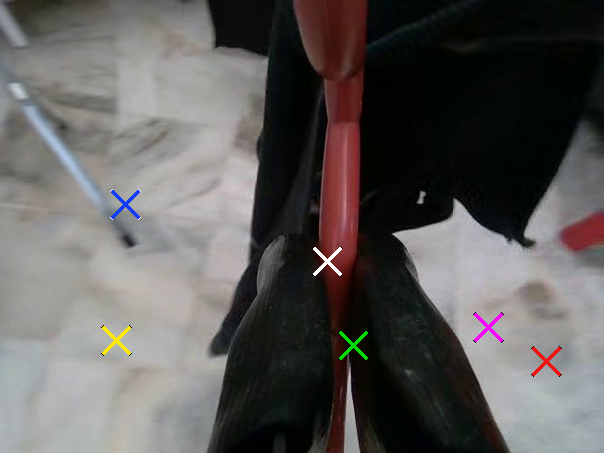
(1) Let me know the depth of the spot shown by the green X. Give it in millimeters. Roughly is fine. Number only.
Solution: 68
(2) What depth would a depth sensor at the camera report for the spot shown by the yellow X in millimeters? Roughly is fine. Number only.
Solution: 790
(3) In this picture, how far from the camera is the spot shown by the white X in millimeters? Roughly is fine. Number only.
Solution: 82
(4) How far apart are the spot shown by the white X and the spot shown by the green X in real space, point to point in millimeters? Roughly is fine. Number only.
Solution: 20
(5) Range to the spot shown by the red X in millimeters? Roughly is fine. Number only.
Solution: 816
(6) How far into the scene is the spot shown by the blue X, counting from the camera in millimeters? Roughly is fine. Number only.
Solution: 905
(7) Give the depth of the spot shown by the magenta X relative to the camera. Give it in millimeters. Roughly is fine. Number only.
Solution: 843
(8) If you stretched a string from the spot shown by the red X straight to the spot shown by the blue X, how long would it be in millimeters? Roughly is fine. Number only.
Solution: 1021
